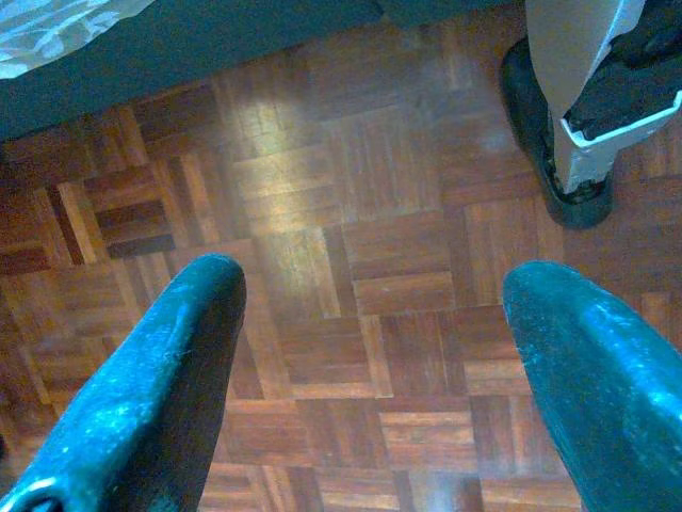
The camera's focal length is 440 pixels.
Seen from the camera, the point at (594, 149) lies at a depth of 0.291 metres.
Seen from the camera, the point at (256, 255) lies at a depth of 0.660 metres.
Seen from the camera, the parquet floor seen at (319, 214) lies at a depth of 0.620 metres.
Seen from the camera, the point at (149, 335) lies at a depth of 0.065 metres.
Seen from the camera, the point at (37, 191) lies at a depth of 0.725 metres.
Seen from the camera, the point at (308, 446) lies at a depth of 0.734 metres.
